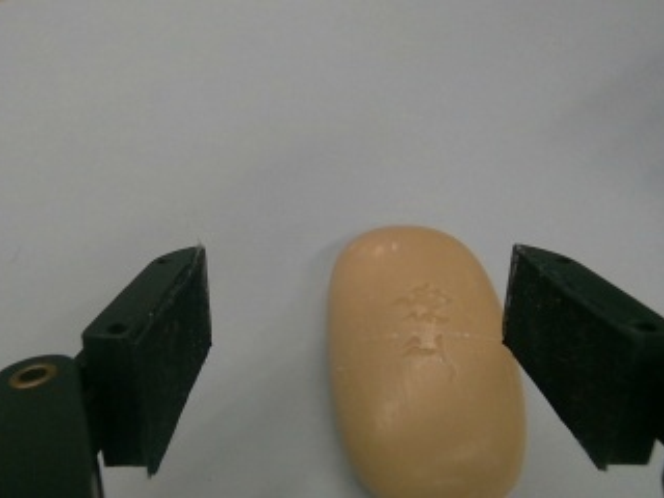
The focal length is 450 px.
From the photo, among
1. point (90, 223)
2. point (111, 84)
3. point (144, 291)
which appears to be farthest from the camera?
point (111, 84)

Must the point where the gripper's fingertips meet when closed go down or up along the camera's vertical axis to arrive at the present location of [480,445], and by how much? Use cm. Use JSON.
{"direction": "down", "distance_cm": 4.4}

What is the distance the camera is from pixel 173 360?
7.9cm

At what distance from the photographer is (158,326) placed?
7.3 cm

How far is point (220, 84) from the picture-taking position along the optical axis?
0.762 feet

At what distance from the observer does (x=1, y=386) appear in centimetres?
6.1

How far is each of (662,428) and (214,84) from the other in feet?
0.74

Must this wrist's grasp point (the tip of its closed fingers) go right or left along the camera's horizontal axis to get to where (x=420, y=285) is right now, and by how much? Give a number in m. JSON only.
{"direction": "right", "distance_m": 0.023}

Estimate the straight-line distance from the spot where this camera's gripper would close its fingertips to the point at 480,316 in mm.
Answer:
49

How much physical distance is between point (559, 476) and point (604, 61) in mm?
236

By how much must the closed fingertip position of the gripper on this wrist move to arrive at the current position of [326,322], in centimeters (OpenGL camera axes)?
(-0.6, -1.7, -3.4)

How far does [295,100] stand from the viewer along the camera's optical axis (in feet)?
0.75

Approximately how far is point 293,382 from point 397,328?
4.0 centimetres

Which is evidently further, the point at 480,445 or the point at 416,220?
the point at 416,220

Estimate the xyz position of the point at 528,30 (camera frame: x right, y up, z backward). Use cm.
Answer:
(12.0, 13.4, -28.0)

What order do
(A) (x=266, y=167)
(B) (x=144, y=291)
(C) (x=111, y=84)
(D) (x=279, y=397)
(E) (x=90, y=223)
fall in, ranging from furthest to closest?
(C) (x=111, y=84)
(A) (x=266, y=167)
(E) (x=90, y=223)
(D) (x=279, y=397)
(B) (x=144, y=291)

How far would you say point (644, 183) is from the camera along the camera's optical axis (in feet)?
0.69

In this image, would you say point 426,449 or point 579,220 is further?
point 579,220

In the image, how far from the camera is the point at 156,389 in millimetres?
72

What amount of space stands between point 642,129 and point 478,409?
0.626 feet

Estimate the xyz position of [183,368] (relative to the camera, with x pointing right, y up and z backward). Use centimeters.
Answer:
(-2.8, -2.2, -8.3)

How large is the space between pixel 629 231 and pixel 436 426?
0.438 feet

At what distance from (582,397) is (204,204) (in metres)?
0.15

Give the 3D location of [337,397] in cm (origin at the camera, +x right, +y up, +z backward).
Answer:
(0.1, -4.3, -12.9)

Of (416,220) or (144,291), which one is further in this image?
(416,220)

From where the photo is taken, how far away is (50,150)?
0.651 feet

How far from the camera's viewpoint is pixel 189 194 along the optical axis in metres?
0.19
